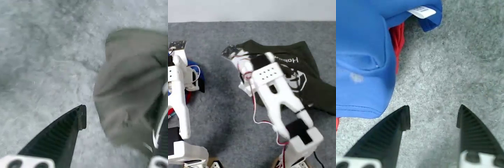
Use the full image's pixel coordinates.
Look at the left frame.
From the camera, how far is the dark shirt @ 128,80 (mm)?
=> About 204 millimetres from the camera.
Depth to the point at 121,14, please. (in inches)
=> It's about 7.2 inches away.
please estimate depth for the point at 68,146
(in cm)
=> Its depth is about 9.4 centimetres.
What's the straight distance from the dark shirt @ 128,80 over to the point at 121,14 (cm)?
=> It's about 8.2 centimetres.
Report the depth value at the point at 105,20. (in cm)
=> The point at 105,20 sits about 18.7 centimetres away.
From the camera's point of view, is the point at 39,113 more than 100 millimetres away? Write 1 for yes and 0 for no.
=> 1
